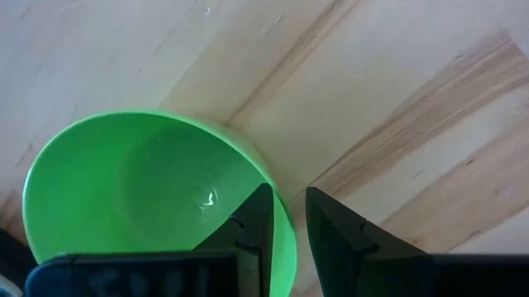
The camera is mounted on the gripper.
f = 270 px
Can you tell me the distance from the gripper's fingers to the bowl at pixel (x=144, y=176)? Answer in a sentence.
I estimate 85mm.

